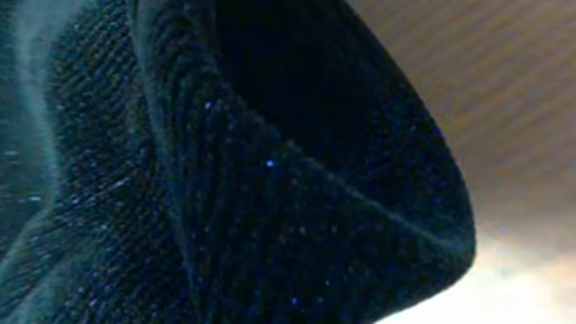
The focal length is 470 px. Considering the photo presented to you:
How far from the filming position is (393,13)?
0.166 meters

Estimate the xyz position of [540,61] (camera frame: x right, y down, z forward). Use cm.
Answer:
(8.2, -3.3, 15.5)

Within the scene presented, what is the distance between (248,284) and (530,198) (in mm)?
114

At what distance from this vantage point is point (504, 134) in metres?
0.157

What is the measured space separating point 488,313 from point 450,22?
98 millimetres

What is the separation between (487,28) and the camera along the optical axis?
0.521ft

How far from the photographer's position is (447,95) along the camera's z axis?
16.1 centimetres

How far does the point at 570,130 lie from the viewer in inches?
6.00

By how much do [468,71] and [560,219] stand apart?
5.6 cm

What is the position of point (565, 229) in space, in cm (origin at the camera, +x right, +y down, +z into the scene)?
(8.8, 2.1, 15.2)

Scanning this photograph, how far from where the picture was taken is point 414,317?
162 mm

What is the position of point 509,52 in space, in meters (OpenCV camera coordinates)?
(0.073, -0.036, 0.157)

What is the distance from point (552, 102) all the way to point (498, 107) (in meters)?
0.016

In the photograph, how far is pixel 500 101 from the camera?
0.157m

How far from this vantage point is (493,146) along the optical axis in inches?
6.20

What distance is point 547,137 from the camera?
15.4 centimetres

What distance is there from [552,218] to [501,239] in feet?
0.055
